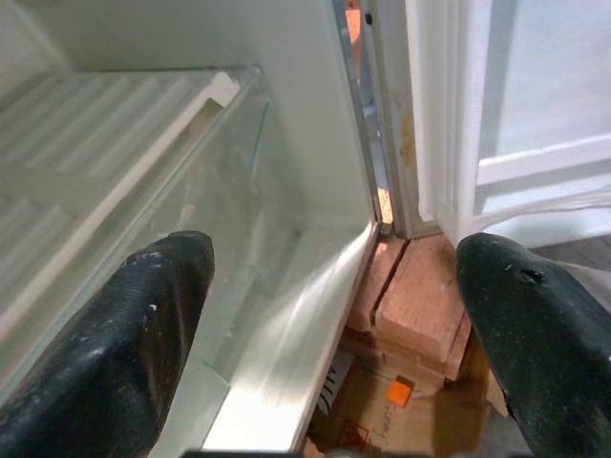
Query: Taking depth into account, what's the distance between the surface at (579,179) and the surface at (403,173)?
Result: About 15.2 cm
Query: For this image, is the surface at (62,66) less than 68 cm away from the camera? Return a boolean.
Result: True
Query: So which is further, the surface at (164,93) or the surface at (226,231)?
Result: The surface at (226,231)
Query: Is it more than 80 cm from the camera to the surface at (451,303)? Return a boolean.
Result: False
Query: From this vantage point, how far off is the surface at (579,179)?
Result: About 33.1 cm
